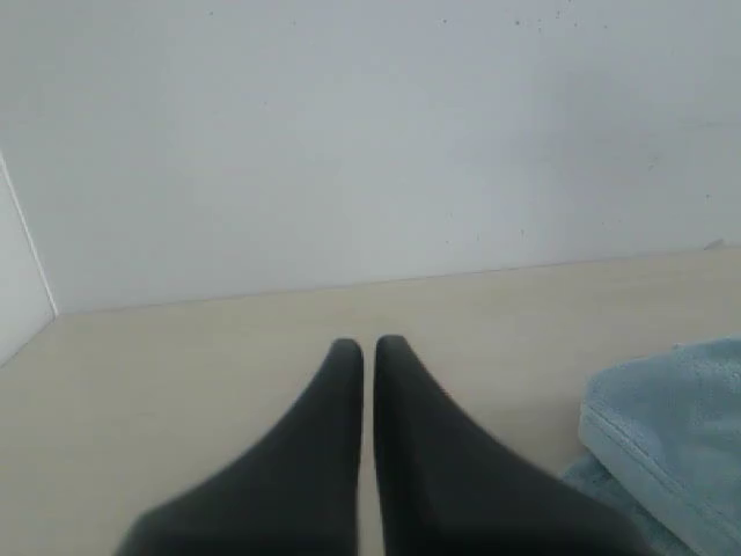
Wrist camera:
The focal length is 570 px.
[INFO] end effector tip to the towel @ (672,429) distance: 35.1 cm.
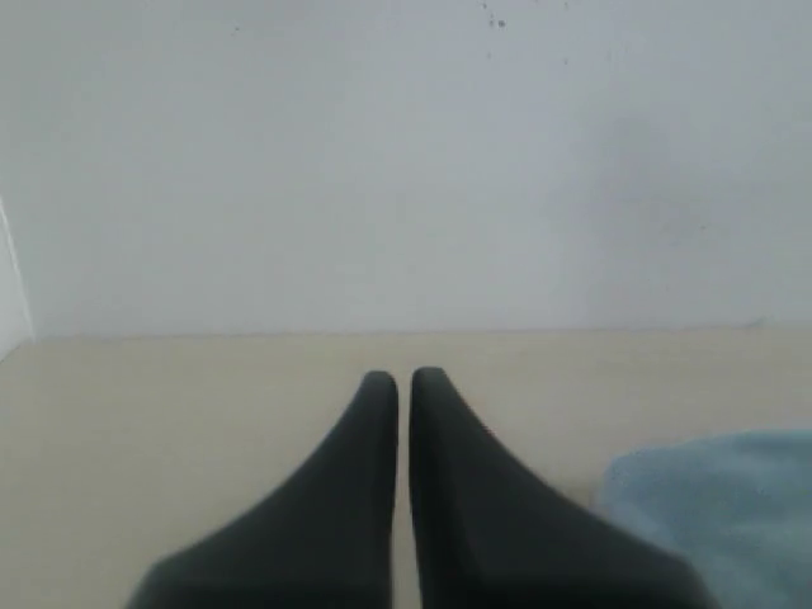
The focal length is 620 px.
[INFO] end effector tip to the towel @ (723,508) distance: 36.0 cm.
